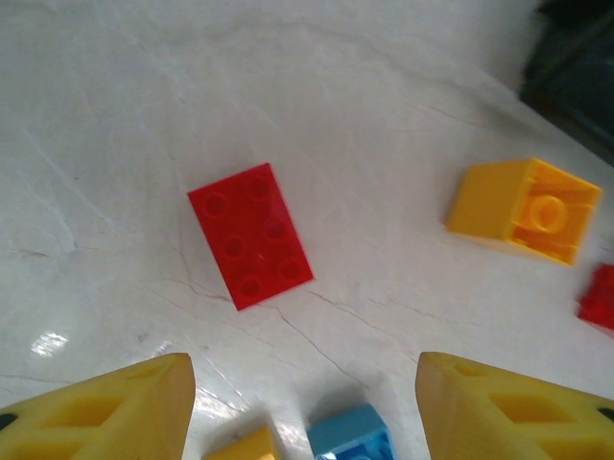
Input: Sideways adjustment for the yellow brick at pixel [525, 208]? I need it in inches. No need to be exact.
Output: 3 in right
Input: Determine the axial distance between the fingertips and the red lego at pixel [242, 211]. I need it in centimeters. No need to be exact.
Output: 6 cm
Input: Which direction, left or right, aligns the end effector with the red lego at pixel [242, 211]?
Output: left
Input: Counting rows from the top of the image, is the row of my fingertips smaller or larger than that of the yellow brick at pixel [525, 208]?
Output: larger
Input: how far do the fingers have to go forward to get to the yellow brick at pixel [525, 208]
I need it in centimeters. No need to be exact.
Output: 6 cm
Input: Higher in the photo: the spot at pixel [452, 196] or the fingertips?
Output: the spot at pixel [452, 196]
